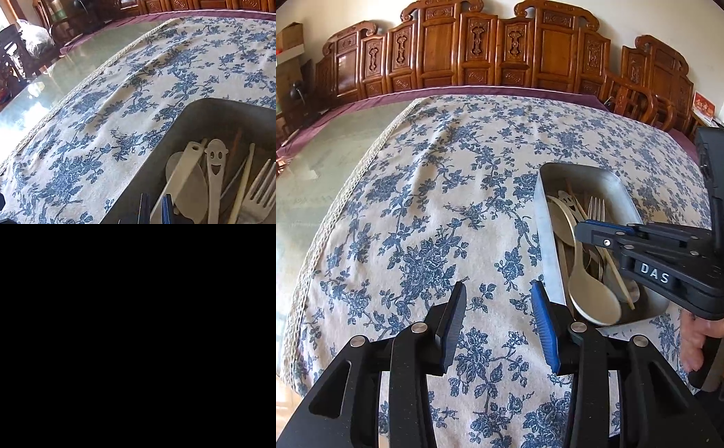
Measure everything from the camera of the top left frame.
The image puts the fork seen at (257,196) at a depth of one hundred forty millimetres.
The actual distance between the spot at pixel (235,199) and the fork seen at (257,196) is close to twenty millimetres.
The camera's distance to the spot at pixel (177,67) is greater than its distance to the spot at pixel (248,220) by two hundred thirty-five millimetres.
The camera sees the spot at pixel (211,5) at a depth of one thousand one hundred fifteen millimetres.
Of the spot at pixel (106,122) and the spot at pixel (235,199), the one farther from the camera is the spot at pixel (106,122).
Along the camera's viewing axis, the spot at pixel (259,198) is one hundred thirty-nine millimetres out.
